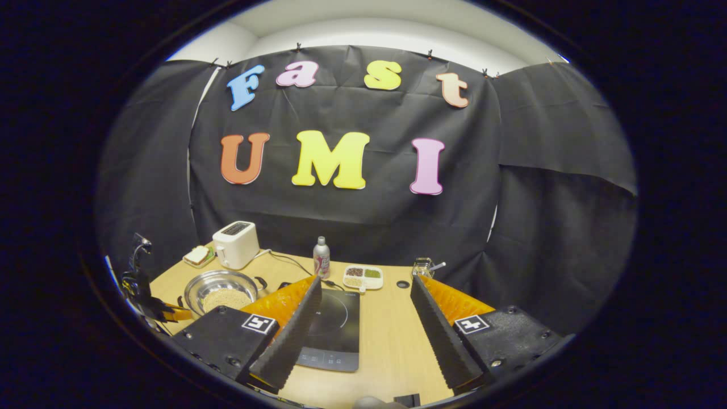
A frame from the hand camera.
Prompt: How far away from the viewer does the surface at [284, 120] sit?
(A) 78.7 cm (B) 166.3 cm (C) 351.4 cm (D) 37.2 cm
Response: A

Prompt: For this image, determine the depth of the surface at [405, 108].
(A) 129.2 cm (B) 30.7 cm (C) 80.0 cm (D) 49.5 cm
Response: C

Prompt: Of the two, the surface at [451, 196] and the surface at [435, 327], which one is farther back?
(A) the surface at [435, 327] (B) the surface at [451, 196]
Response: B

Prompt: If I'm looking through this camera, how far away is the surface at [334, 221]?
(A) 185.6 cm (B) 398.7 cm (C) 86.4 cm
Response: C

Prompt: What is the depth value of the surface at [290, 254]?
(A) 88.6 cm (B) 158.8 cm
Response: A

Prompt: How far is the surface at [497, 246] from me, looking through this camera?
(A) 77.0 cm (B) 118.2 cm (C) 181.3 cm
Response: A

